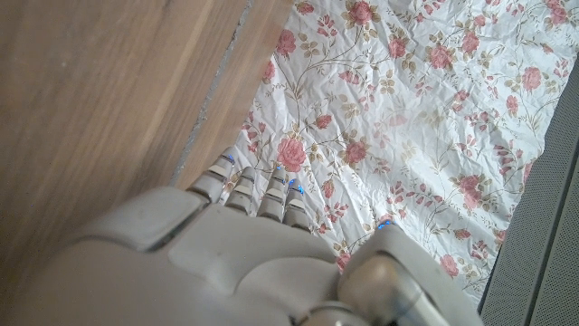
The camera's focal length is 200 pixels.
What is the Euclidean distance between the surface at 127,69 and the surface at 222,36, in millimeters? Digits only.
126
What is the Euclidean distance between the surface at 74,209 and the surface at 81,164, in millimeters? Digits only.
30
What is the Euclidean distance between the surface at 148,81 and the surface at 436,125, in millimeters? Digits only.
654
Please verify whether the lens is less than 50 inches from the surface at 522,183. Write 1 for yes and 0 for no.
1
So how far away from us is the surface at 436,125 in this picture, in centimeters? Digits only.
56.2
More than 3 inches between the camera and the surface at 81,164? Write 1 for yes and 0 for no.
1
